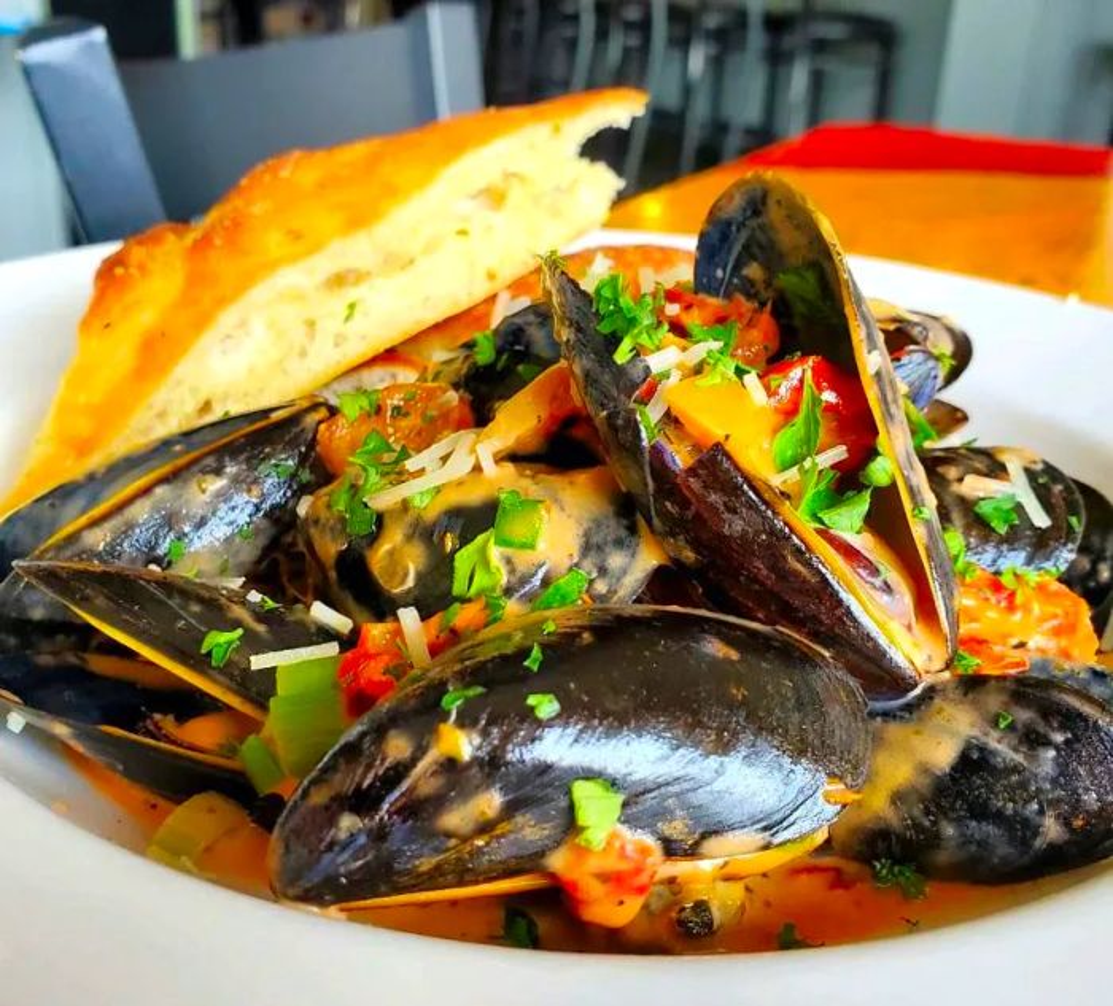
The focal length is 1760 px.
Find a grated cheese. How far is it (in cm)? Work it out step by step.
Position in the image: (431, 477)
Endpoints: (372, 509), (474, 450)
Apparent span = √((474 - 372)² + (509 - 450)²) = 118 px
Physical span ≈ 1.4 cm
Distance = focal length × physical span / apparent span = 1760 × 1.4 / 118 = 20.9 cm
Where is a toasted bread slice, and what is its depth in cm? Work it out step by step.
Position in the image: (320, 270)
Endpoints: (10, 499), (644, 104)
Apparent span = √((644 - 10)² + (499 - 104)²) = 747 px
Physical span ≈ 11.8 cm
Distance = focal length × physical span / apparent span = 1760 × 11.8 / 747 = 27.8 cm
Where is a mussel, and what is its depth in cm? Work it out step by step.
Position in the image: (616, 722)
Endpoints: (282, 817), (859, 693)
Apparent span = √((859 - 282)² + (817 - 693)²) = 590 px
Physical span ≈ 5.9 cm
Distance = focal length × physical span / apparent span = 1760 × 5.9 / 590 = 17.6 cm
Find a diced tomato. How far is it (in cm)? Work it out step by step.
Position in the image: (396, 421)
Endpoints: (317, 445), (465, 401)
Apparent span = √((465 - 317)² + (445 - 401)²) = 154 px
Physical span ≈ 2.1 cm
Distance = focal length × physical span / apparent span = 1760 × 2.1 / 154 = 24.0 cm
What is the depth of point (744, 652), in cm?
18.3
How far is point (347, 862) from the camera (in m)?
0.167
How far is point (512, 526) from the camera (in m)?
0.204
